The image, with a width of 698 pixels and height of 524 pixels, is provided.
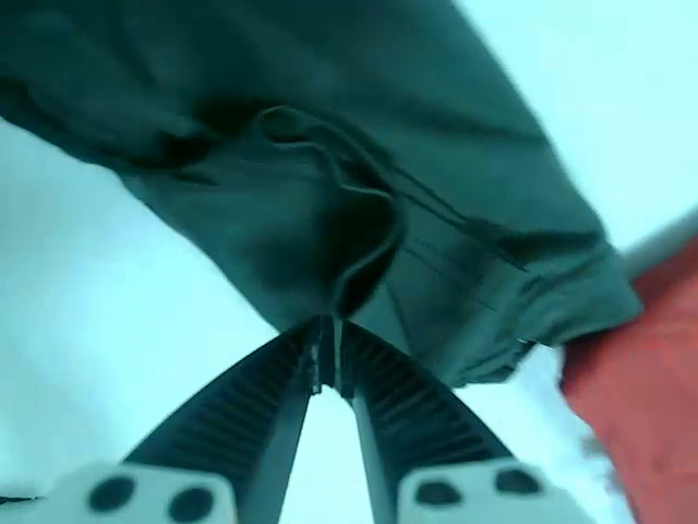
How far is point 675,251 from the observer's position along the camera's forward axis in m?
0.202

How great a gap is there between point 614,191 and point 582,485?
14.3 centimetres

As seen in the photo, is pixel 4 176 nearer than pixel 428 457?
No

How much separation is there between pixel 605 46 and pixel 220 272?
165 mm

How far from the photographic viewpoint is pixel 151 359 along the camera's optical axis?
20.4 centimetres

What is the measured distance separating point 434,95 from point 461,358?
0.096 metres

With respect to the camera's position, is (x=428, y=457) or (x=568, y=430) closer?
(x=428, y=457)

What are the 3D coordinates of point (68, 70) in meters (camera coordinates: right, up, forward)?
(-0.096, 0.063, 0.162)

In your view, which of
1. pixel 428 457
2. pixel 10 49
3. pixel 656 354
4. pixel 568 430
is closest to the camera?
pixel 428 457

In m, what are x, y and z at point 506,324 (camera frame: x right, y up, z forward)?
(0.055, -0.023, 0.184)

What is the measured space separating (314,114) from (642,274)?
14.7 cm

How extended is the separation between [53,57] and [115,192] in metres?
0.048

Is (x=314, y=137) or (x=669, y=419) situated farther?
(x=669, y=419)

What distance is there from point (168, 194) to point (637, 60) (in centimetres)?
17.5

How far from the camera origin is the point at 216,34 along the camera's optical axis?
0.544 ft

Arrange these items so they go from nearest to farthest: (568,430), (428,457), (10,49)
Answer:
(428,457), (10,49), (568,430)

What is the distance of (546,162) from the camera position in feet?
0.597

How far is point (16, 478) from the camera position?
21.6 cm

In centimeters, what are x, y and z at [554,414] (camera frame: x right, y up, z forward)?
(8.8, -6.9, 22.5)

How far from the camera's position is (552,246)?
18.1cm

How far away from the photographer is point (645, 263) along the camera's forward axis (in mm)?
205

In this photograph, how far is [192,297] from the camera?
19.7 centimetres

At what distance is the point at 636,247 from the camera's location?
0.203m
